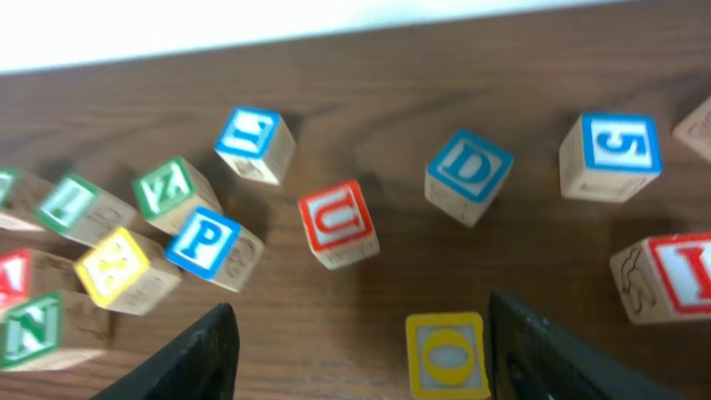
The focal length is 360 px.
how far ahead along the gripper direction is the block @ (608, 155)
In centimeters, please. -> 8.1 cm.
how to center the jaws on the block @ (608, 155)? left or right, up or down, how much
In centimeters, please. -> 11.3 cm to the right, 2.3 cm up.
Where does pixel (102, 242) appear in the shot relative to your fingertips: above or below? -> Above.
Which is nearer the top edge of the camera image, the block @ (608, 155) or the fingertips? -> The block @ (608, 155).
